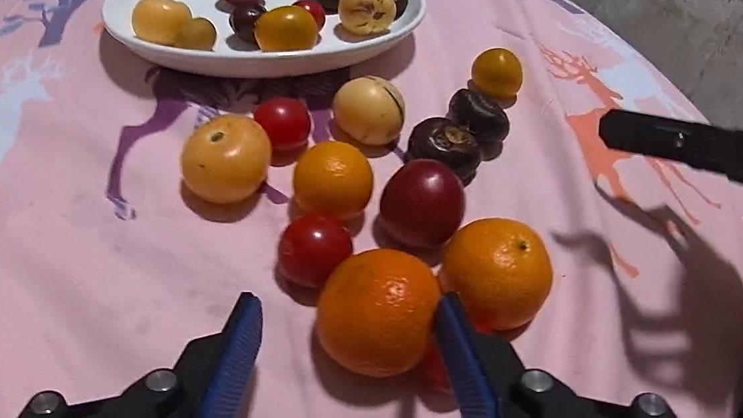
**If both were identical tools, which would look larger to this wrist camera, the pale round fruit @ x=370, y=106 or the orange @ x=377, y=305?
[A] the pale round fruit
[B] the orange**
B

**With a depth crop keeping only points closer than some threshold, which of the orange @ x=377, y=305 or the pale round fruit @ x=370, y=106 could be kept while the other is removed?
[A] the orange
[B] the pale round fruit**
A

